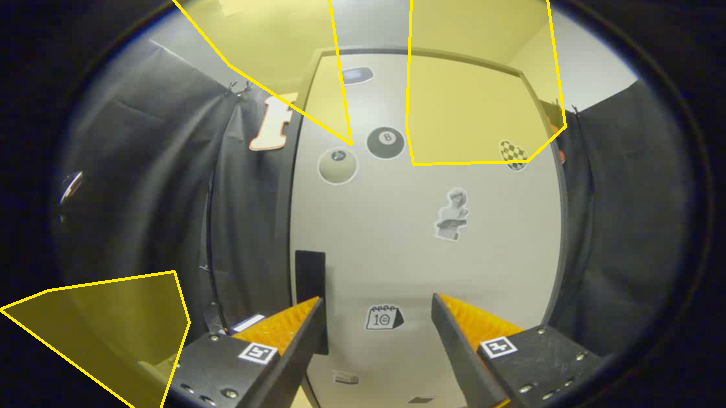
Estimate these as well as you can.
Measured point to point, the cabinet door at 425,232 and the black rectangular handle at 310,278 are 10.6 cm apart.
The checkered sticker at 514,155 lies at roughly 17.6 cm from the camera.
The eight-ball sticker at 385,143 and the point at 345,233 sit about 10.1 cm from each other.
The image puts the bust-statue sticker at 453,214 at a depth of 17.4 cm.
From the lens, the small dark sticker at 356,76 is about 20.6 cm away.
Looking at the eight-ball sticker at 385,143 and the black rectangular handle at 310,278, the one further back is the eight-ball sticker.
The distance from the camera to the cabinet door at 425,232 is 17.4 cm.
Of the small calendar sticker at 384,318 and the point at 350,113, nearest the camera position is the small calendar sticker at 384,318.
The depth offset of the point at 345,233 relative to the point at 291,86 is -40.6 cm.
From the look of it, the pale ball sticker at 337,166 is 19.1 cm from the camera.
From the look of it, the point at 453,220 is 17.4 cm from the camera.
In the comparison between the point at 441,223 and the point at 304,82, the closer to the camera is the point at 441,223.
